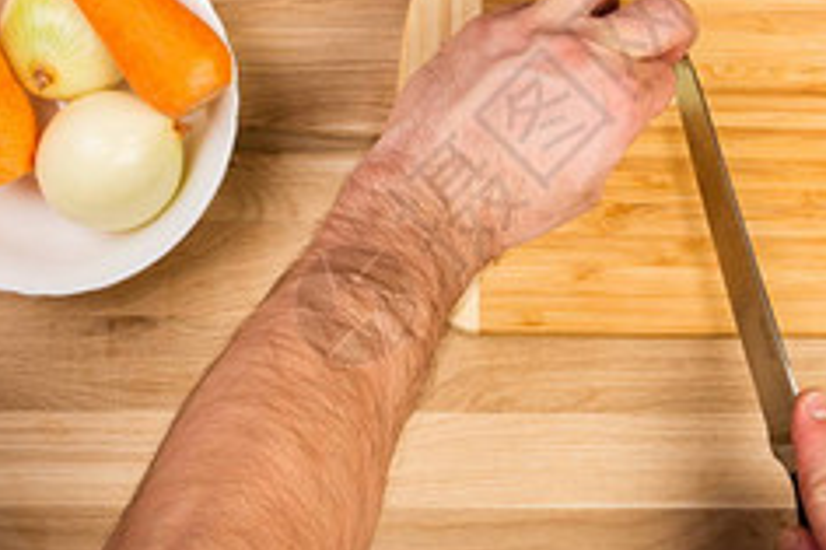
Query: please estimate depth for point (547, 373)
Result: The camera is separated from point (547, 373) by 72.8cm.
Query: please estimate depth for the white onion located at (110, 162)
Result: The camera is separated from the white onion located at (110, 162) by 64.5cm.
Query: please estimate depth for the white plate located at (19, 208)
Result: The camera is separated from the white plate located at (19, 208) by 68.5cm.
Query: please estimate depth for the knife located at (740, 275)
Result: The camera is separated from the knife located at (740, 275) by 65.7cm.
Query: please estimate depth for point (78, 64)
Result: The camera is separated from point (78, 64) by 67.0cm.
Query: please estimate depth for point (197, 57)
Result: The camera is separated from point (197, 57) by 64.7cm.
